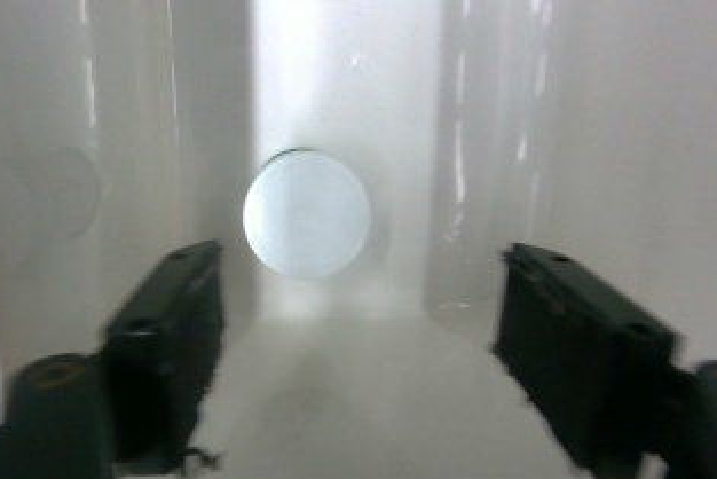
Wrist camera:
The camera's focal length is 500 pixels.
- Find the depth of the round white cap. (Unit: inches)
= 6.7
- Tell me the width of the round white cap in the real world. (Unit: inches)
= 1.7
